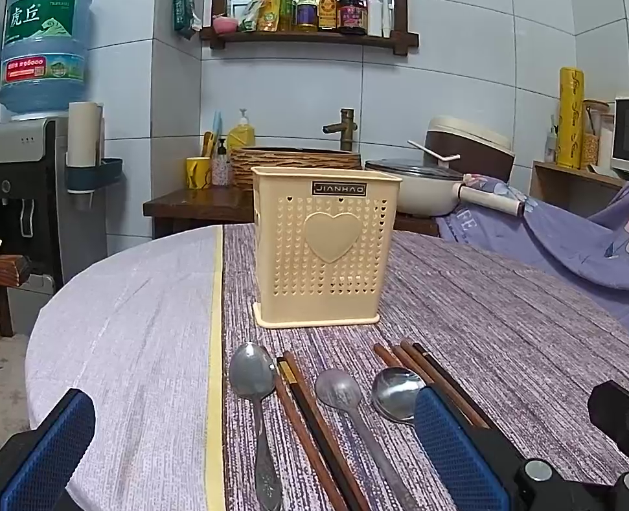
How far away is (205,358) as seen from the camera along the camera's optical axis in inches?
12.94

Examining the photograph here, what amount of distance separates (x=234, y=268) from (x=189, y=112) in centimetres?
96.2

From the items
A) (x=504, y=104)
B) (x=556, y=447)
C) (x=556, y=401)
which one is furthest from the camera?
(x=504, y=104)

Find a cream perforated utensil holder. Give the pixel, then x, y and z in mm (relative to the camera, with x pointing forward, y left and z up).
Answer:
(324,247), at (382, -10, 8)

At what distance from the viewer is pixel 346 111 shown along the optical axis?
1.28m

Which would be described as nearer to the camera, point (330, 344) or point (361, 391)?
point (361, 391)

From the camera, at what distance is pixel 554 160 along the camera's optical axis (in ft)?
4.17

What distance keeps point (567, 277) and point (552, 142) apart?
0.74 metres

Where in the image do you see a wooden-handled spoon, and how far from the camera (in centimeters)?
(394, 394), 27.4 centimeters

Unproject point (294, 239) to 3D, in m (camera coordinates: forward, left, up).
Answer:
(0.374, 0.019, 0.015)

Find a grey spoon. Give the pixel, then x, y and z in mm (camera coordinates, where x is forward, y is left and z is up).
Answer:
(338,391), at (283, -20, -100)

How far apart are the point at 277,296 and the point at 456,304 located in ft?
0.81

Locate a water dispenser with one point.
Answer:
(22, 201)

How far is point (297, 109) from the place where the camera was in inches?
53.86

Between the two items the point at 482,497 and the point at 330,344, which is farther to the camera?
the point at 330,344

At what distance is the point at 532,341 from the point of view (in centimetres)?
39.9

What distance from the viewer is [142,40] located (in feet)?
3.10

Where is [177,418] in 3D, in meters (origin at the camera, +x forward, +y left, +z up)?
(0.249, 0.093, -0.114)

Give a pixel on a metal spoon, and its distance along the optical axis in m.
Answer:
[256,410], 0.269 m

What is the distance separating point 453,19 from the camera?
1228mm

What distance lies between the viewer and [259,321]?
0.40 meters

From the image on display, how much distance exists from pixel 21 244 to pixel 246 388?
0.95 metres
